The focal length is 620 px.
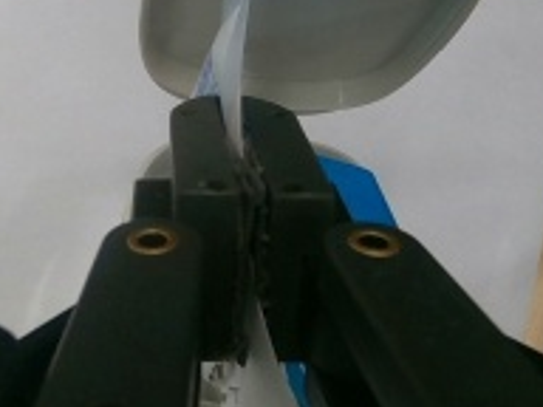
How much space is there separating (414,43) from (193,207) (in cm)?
9.6

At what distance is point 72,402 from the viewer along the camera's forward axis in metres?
0.054

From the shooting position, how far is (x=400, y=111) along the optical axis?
1.062 ft

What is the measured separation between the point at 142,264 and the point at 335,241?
2.5 cm

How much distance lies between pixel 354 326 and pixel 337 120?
0.811 ft

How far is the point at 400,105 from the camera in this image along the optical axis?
1.066ft

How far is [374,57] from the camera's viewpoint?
168 mm

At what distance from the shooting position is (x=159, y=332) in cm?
6.3

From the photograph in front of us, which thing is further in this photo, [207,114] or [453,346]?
[207,114]

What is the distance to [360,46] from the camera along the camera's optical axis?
0.164m

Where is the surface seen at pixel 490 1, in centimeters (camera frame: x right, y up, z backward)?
(12.5, 11.7, -36.7)

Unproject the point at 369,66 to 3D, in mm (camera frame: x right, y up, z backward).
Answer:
(26, 38, -171)

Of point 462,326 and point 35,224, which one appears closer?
point 462,326

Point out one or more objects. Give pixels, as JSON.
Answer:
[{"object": "thin peeled lid", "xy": [230, 38]}]

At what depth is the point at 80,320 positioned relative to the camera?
64mm

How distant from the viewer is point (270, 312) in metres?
0.093

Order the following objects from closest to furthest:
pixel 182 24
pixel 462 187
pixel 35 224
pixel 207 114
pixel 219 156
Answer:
1. pixel 219 156
2. pixel 207 114
3. pixel 182 24
4. pixel 35 224
5. pixel 462 187

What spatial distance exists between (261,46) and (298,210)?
0.273ft
